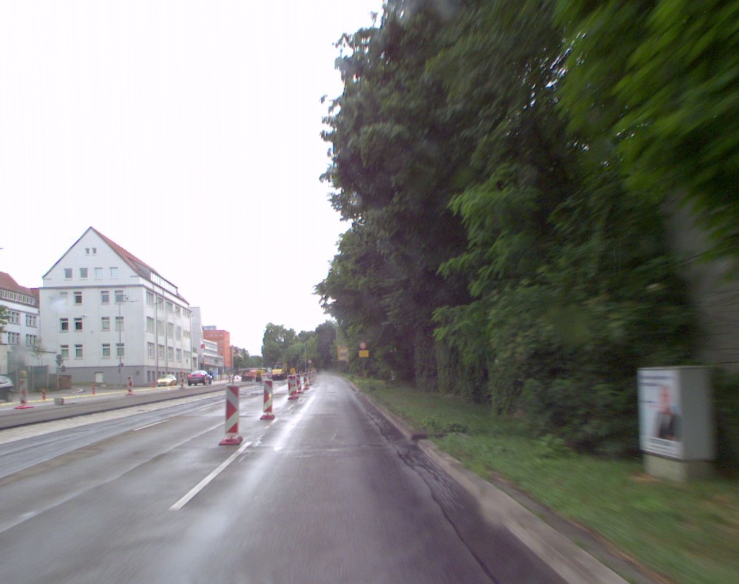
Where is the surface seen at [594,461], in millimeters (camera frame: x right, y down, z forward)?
(3094, 2354, 8078)

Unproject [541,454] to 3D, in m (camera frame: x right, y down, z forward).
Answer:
(2.49, 2.37, 8.47)

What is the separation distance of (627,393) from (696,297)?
163cm

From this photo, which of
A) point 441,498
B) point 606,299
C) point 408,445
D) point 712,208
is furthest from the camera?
point 408,445

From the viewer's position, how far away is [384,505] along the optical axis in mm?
6363

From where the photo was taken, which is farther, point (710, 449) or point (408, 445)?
point (408, 445)

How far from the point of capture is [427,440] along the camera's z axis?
438 inches

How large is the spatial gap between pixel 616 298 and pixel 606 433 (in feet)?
6.85

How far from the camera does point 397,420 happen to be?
1529cm

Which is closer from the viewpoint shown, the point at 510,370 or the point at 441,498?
the point at 441,498

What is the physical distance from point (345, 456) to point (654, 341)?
5.23 metres

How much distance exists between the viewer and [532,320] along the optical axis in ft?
32.3

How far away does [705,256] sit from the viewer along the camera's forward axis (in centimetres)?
561

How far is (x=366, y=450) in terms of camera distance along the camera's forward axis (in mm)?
10598

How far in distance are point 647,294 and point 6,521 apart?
905 cm

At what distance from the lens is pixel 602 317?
28.4ft

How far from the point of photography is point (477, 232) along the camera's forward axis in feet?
42.9

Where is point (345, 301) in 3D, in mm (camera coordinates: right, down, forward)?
(-1574, 694, 35526)

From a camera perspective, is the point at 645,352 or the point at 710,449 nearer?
the point at 710,449

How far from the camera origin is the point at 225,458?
31.9 ft

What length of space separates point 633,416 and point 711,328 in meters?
1.54

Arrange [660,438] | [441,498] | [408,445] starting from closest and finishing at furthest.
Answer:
[441,498], [660,438], [408,445]

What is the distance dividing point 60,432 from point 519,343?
11.8m
